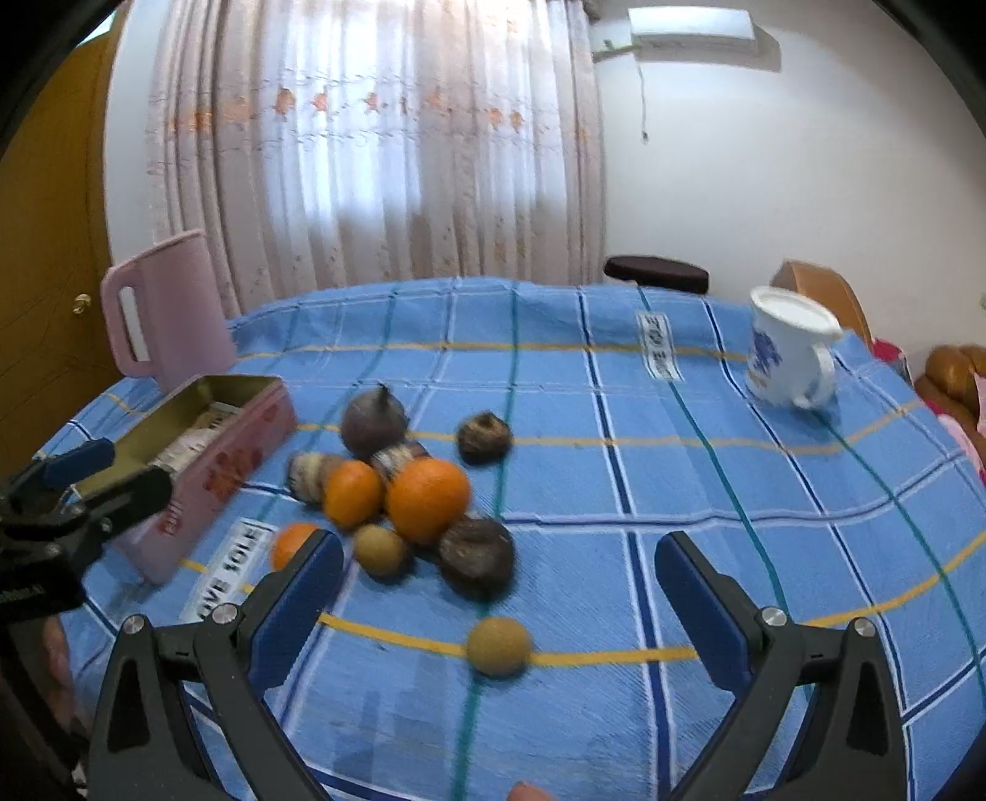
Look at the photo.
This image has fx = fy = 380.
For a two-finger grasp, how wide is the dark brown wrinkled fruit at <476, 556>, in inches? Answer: 1.5 inches
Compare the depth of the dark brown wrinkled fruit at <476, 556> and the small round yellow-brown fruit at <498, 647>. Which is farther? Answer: the dark brown wrinkled fruit
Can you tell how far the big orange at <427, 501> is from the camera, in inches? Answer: 7.0 inches
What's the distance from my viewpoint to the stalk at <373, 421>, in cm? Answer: 24.0 centimetres
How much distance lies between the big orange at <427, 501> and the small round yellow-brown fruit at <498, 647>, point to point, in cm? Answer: 7.8 centimetres
